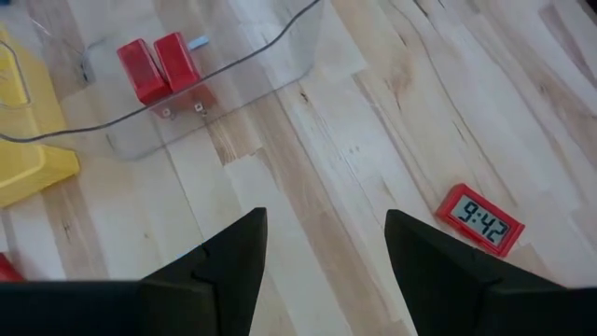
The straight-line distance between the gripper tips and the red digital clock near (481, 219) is 0.22 m.
